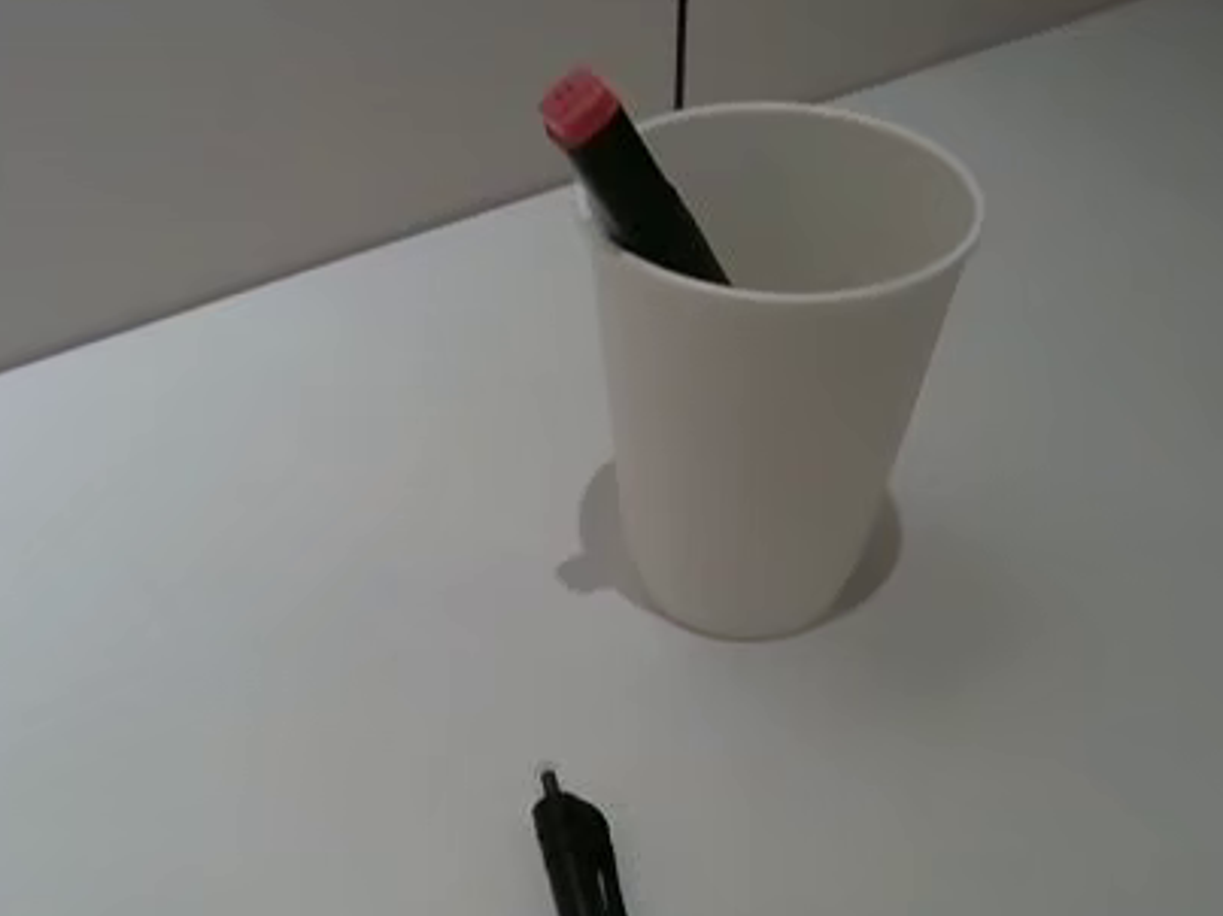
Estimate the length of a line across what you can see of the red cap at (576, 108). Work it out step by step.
Physical size ≈ 1.3 cm
Endpoints: (550, 134), (602, 83)
Size in the image = √((602 − 550)² + (134 − 83)²) = 73 px
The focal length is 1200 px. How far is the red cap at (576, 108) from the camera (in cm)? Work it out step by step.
Depth = focal length × physical size / size in the image = 1200 × 1.3 / 73 = 21.4 cm
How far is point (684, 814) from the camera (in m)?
0.284
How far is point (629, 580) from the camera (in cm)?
33.8
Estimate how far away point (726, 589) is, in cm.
30.7
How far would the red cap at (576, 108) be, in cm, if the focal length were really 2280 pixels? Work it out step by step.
Depth = focal length × physical size / size in the image = 2280 × 1.3 / 73 = 40.6 cm
